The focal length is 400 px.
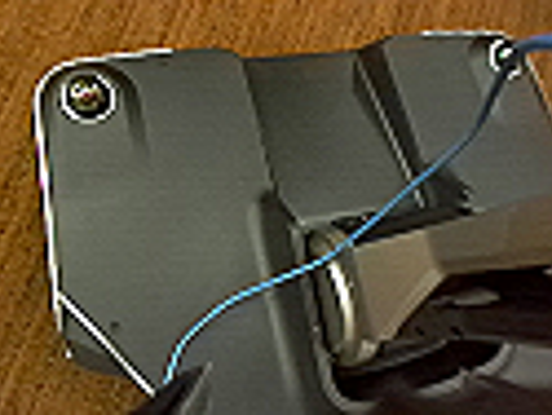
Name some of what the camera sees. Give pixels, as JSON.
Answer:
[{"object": "thin blue cable", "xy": [381, 214]}]

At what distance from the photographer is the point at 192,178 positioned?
0.413m

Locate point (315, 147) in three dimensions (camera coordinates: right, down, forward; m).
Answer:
(0.048, -0.073, 0.492)

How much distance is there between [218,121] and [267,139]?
6.8cm

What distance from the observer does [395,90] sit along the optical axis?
511 mm

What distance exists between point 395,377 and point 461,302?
0.155 metres

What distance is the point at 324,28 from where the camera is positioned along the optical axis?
82.9 centimetres

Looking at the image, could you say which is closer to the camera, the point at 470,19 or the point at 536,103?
the point at 536,103

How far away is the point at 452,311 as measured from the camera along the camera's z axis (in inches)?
11.04

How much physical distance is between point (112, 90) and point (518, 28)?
0.984 m

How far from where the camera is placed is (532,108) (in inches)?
21.75

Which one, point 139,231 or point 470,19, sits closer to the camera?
point 139,231

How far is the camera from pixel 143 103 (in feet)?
1.392

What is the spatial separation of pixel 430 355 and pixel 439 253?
202 mm

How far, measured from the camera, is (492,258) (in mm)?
243

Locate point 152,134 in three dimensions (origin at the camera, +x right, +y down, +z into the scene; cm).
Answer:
(-13.0, -7.7, 41.8)

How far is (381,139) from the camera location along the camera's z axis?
20.45 inches

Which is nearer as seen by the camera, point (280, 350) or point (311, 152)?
point (280, 350)
